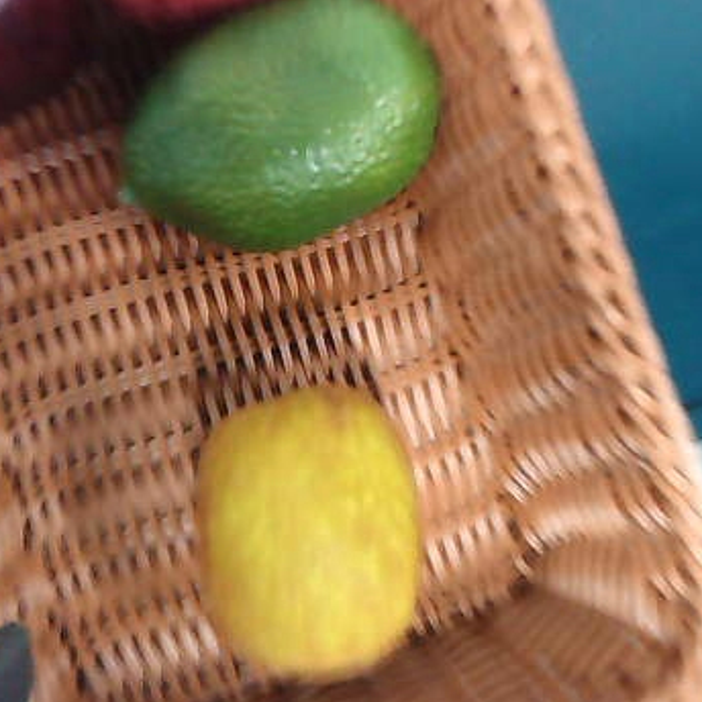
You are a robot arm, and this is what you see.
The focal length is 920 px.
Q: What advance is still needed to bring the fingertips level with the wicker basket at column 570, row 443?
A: approximately 112 millimeters
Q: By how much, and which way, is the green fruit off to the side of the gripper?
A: 23 millimeters to the left
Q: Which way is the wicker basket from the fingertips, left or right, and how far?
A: 47 millimeters to the right
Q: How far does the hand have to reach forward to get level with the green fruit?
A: approximately 120 millimeters
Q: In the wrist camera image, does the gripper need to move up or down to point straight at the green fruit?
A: up
